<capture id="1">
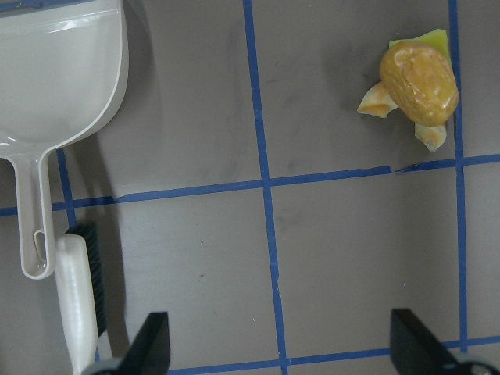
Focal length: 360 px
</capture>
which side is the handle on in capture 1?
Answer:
Left.
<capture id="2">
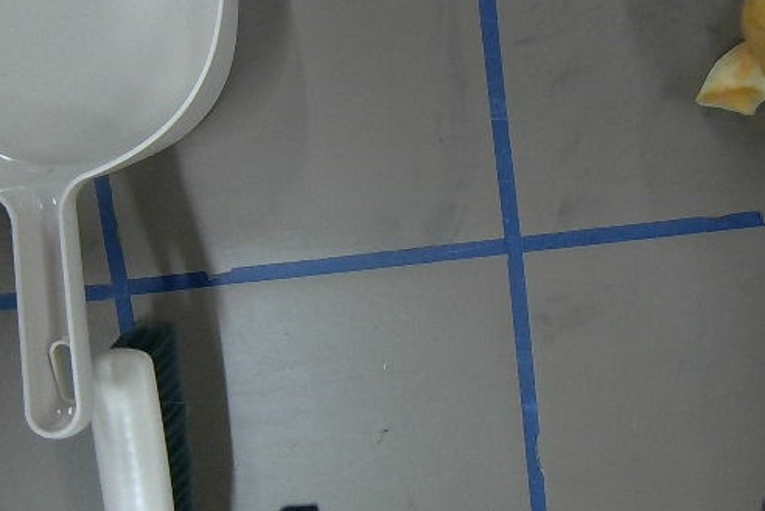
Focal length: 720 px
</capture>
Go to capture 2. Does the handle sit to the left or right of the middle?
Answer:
Left.
